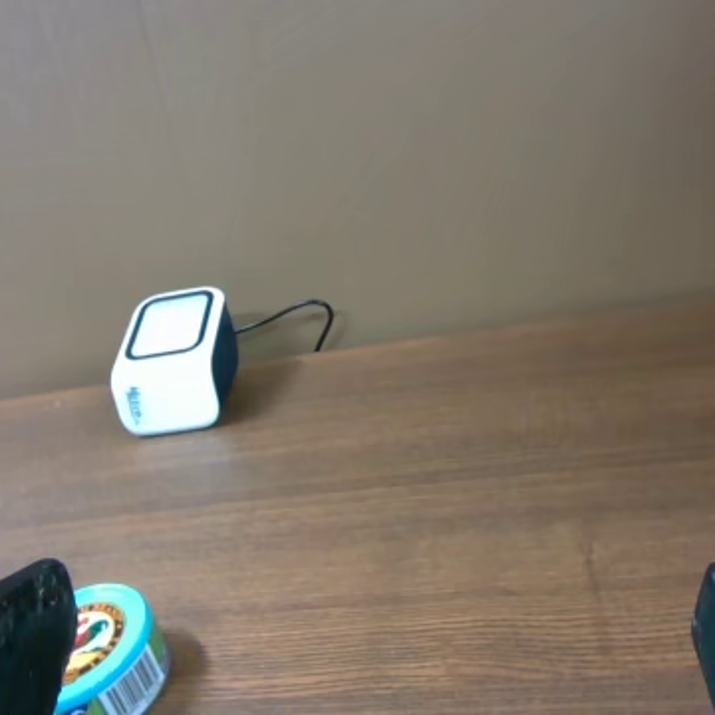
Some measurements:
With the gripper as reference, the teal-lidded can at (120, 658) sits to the left.
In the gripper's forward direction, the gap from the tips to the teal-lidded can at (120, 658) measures 13.5 cm.
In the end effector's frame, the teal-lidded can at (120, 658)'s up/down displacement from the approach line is 17.5 cm down.
